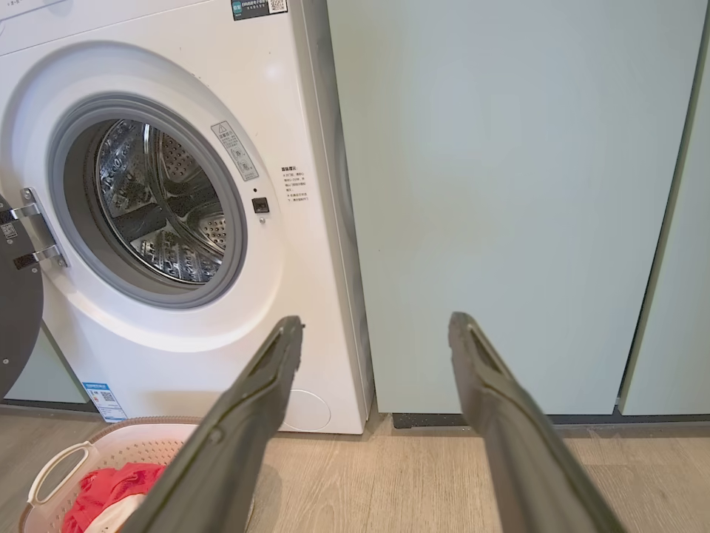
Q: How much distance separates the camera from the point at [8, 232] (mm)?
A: 560 mm
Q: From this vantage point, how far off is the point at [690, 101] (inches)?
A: 15.2 in
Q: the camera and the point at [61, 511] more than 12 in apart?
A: yes
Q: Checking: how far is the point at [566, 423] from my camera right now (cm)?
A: 61.8 cm
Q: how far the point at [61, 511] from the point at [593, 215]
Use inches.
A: 34.5 in
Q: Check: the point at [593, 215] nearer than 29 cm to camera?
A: no
